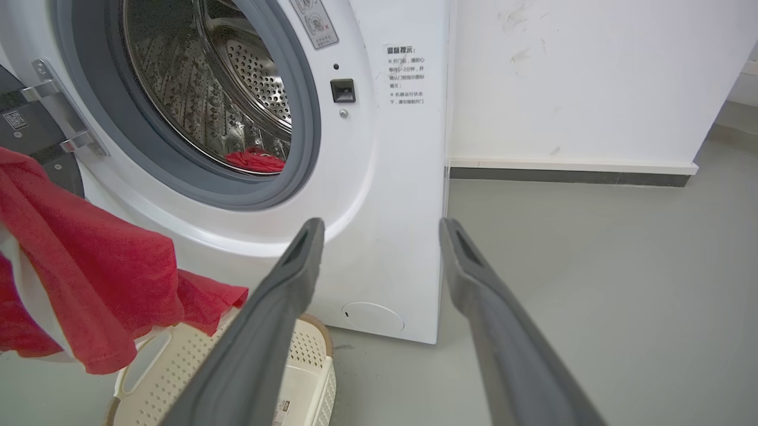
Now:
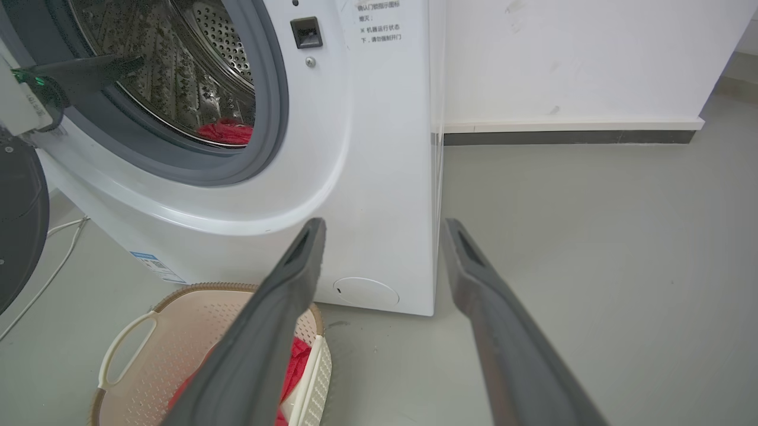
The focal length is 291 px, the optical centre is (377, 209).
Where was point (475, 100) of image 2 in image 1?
[481, 139]
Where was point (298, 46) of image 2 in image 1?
[335, 100]
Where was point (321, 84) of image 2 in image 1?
[351, 131]
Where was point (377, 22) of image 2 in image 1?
[404, 89]
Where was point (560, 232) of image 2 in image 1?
[560, 268]
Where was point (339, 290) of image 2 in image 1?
[346, 314]
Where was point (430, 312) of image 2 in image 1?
[433, 340]
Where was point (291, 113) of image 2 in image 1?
[321, 152]
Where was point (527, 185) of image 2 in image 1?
[528, 220]
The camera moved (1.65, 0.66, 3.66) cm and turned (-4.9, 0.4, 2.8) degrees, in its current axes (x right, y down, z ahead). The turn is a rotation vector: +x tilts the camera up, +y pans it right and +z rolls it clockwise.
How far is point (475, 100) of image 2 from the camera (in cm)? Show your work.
Match in image 1: (481, 139)
Lens distortion: small
Without the rotation = (481, 139) rotated by (4.9, -0.4, -2.8) degrees = (477, 107)
Shift in y = 107 - 100 = 7 px, too small to triangulate
Depth by eye ≈ 81.8 cm
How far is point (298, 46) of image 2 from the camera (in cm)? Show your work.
Match in image 1: (335, 100)
Lens distortion: small
Without the rotation = (335, 100) rotated by (4.9, -0.4, -2.8) degrees = (325, 73)
Shift in x = 325 - 298 = 27 px
Pixels from centre = 325 - 377 = -52 px
Depth = (focal length × move right - pixels from centre × move ahead) / shift = (291 × 1.65 - (-52) × 3.66) / 27 = (480.15 - (-190.32)) / 27 = 670.47 / 27 = 24.8 cm
